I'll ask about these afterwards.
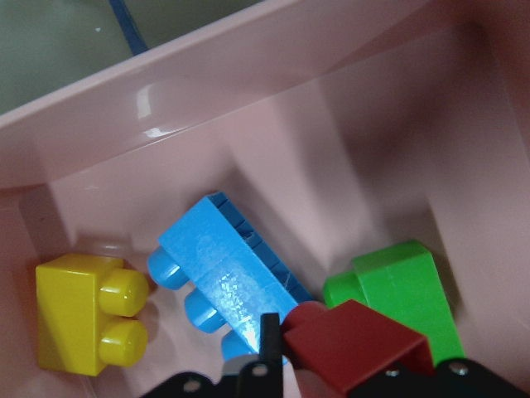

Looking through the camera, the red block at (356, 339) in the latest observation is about twelve centimetres away.
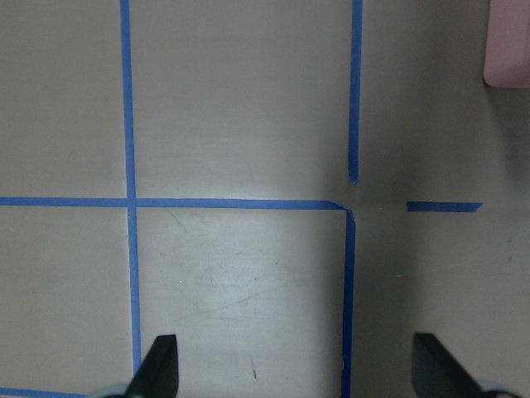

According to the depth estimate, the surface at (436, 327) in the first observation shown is nineteen centimetres from the camera.
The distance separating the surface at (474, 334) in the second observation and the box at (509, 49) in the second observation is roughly twenty-eight centimetres.
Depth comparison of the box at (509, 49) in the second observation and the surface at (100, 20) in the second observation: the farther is the surface at (100, 20) in the second observation.
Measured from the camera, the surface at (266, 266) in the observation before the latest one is twenty centimetres away.
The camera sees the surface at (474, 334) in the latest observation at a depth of forty centimetres.
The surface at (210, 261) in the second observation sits forty-two centimetres from the camera.
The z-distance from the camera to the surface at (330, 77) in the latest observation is thirty-nine centimetres.
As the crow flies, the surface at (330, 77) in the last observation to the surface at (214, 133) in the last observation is thirteen centimetres.
